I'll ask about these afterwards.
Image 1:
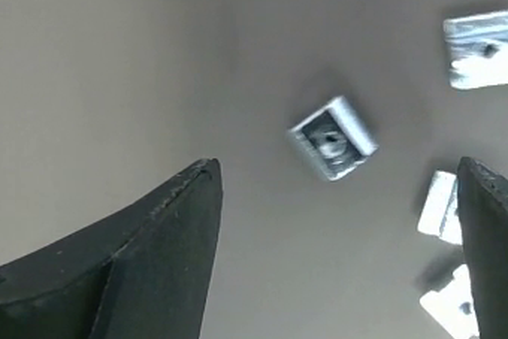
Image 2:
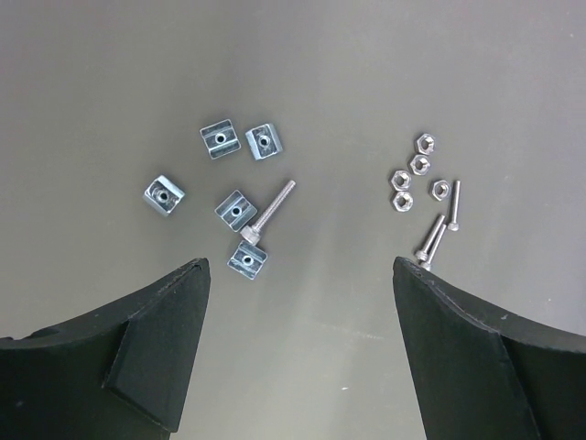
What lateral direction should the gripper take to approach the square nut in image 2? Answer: left
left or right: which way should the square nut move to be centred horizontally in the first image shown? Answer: left
